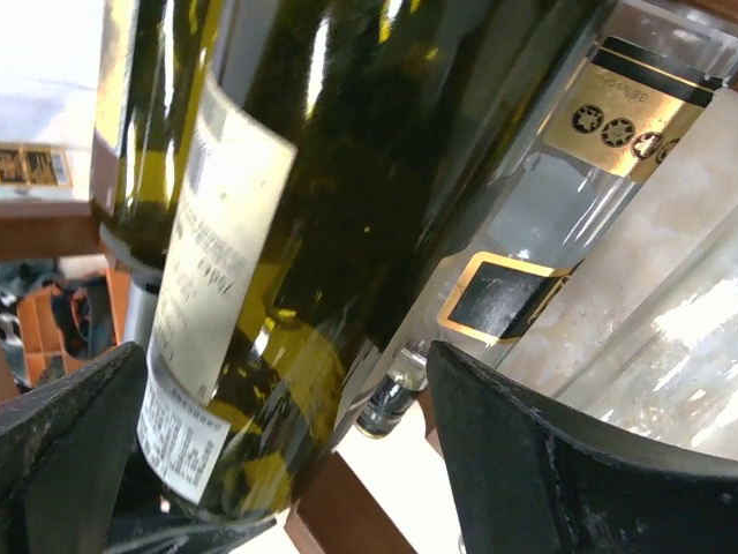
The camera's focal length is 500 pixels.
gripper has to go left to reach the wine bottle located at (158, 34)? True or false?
True.
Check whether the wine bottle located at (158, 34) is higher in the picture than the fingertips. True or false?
True.
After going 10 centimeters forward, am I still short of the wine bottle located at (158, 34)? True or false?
False.
